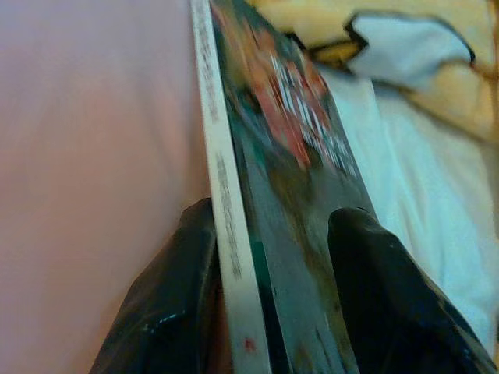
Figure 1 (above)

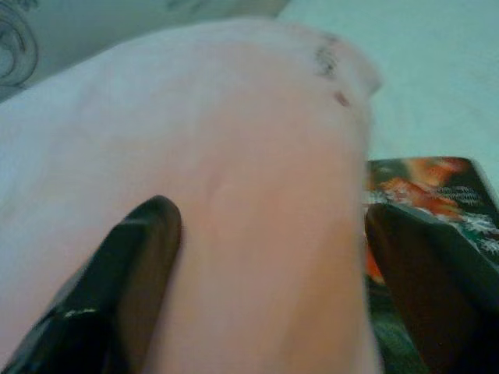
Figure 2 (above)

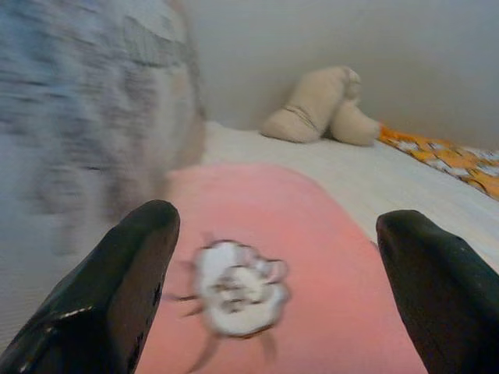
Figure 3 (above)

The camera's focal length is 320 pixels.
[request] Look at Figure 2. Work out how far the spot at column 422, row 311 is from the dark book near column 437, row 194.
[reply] My estimate is 19.8 centimeters.
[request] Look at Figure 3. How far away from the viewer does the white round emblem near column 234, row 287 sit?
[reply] About 23.4 centimeters from the camera.
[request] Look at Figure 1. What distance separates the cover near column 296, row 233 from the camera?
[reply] It's 10.6 centimeters away.
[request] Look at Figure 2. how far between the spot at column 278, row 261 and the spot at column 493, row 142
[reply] I'd say 32.4 centimeters.
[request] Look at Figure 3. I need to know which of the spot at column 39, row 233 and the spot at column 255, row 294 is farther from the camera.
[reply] The spot at column 255, row 294 is farther.
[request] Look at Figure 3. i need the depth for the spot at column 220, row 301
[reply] Roughly 22.3 centimeters from the viewpoint.
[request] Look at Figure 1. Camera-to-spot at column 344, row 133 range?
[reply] 23.7 centimeters or so.
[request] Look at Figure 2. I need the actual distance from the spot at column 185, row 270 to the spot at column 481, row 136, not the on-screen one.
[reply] Somewhere around 35.3 centimeters.
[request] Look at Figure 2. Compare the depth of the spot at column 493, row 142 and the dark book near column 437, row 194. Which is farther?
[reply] The farther one is the spot at column 493, row 142.
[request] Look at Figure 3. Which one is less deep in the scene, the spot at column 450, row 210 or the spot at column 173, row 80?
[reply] The spot at column 173, row 80 sits closer.
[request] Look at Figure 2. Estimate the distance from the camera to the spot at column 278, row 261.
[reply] Looks like 10.1 centimeters.
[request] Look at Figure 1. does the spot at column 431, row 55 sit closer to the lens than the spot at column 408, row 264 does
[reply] No
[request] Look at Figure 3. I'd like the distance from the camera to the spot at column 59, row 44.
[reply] I'd say 19.1 centimeters.
